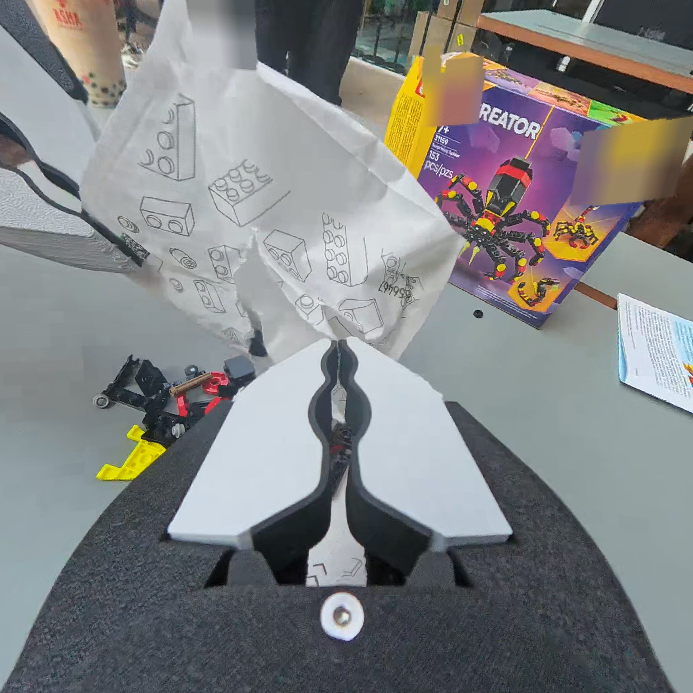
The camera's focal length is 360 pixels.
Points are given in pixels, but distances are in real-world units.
distance from point column 402, row 328 to point column 11, row 602 is roughly 0.200 m
The z-distance from the camera to point column 230, row 174 is 0.116 m.
A string stretched from point column 411, row 56 to point column 385, row 306 would measure 4.586 m.
From where the picture was taken, point column 411, row 56 is about 3.711 m away.
Between point column 545, row 344 and point column 372, row 276, the one more in the foreground is point column 372, row 276.
From point column 545, row 344 to point column 372, row 276 it is 0.223 m.
Point column 402, row 328 is at a depth of 0.155 m.
Looking through the camera, point column 11, row 602 is about 0.139 m away.
